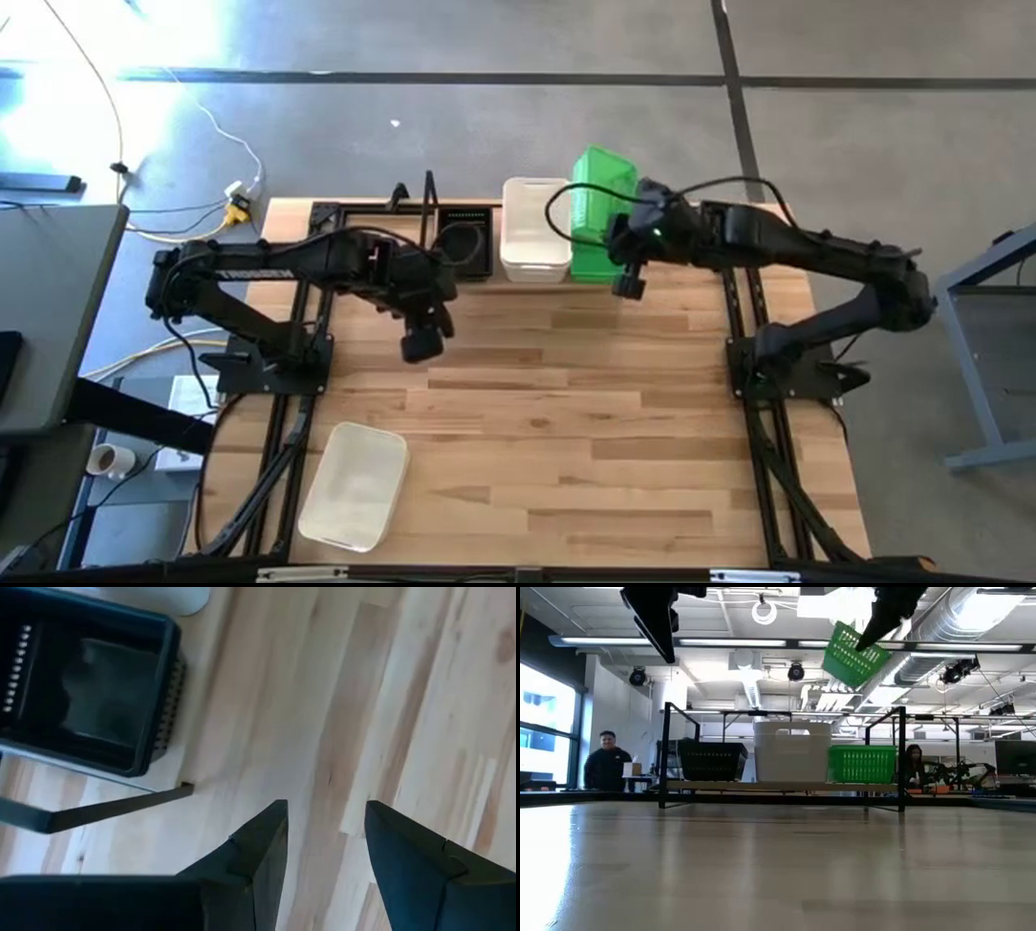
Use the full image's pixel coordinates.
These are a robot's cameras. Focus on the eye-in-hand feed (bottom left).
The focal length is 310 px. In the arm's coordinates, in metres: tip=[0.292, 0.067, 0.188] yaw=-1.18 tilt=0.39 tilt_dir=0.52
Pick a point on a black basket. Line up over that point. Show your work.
Black basket: at (87, 683)
Spot straight below the gripper: (325, 787)
Offset right in the image ~ -0.214 m
Offset up in the image ~ 0.096 m
Image right, in the arm's axes = (cos(yaw), sin(yaw)) = (cos(-1.18), sin(-1.18)) = (0.381, -0.925)
Image up, in the arm's axes = (-sin(yaw), cos(yaw)) = (0.925, 0.381)
Move = offset right * image right + offset up * image up = -0.214 * (0.381, -0.925) + 0.096 * (0.925, 0.381) = (0.007, 0.235) m
New position = tip + move = (0.292, 0.067) + (0.007, 0.235) = (0.299, 0.302) m
Length of the move = sqrt(0.007**2 + 0.235**2) = 0.235 m
Lined up before moving (within 0.02 m)? 0.235 >= 0.02, so no
